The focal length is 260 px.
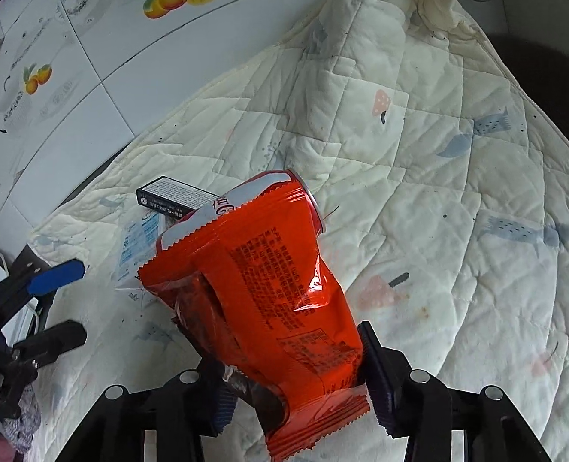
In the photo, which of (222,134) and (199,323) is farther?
(222,134)

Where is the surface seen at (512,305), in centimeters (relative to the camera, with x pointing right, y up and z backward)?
(13.2, -3.9, -10.6)

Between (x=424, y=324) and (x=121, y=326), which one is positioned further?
(x=121, y=326)

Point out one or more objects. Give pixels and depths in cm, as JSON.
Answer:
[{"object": "red wrapper", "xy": [268, 304], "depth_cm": 9.8}]

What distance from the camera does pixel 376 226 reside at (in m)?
0.190

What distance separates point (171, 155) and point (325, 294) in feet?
0.975

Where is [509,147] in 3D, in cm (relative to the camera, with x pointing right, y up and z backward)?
(19.4, 8.2, -16.0)

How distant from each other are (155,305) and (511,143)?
0.362m

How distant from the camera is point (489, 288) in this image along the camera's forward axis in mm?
120

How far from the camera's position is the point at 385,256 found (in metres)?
0.168

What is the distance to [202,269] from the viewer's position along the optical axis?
97mm

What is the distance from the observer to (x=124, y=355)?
0.192 meters

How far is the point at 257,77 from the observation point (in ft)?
0.896

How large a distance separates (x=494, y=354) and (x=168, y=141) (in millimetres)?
380

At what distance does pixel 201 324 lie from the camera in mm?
93

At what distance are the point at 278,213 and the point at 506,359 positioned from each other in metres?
0.140

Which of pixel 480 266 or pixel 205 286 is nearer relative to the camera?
pixel 205 286

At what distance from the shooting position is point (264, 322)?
0.308 feet
